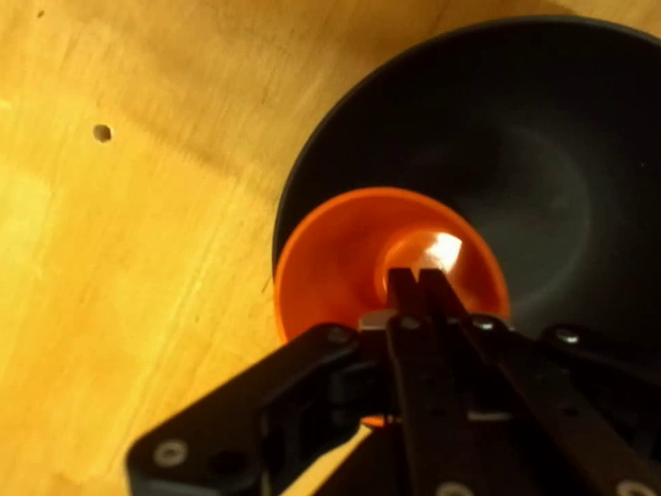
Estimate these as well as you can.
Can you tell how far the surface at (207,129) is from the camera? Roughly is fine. 10 inches.
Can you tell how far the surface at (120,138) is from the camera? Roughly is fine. 10 inches.
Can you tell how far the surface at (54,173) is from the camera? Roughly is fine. 10 inches.
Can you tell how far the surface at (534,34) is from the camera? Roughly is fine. 6 inches.
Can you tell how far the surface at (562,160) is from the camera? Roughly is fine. 9 inches.
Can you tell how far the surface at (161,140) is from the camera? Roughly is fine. 10 inches.
